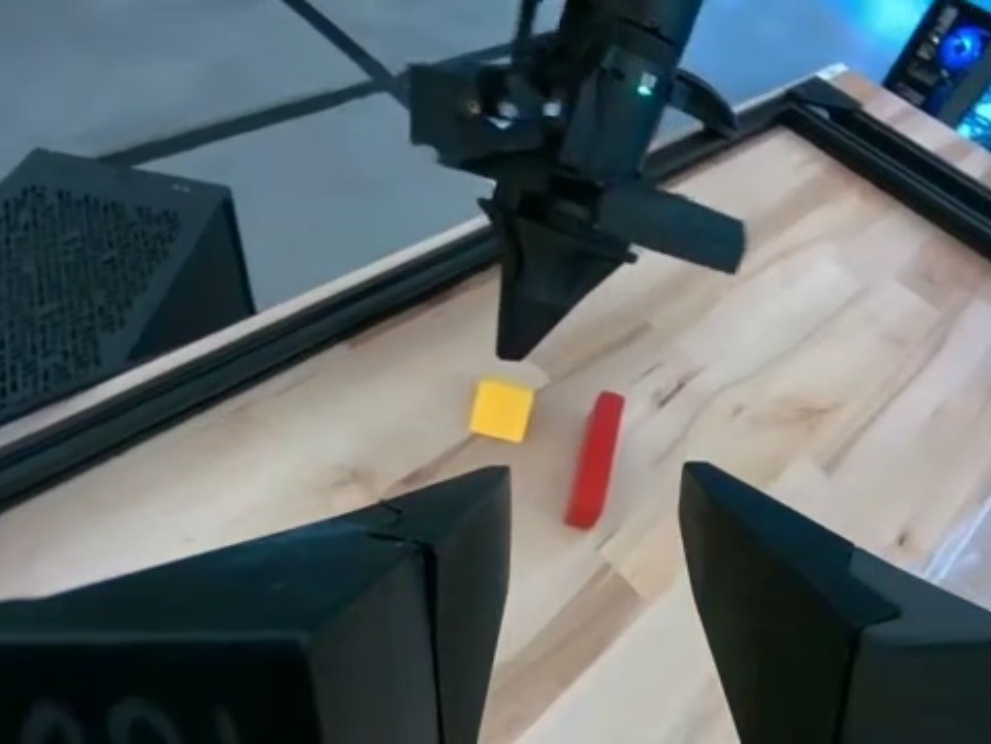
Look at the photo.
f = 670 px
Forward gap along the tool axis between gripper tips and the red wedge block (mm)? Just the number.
250

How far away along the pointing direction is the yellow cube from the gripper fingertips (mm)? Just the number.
251

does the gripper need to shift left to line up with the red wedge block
no

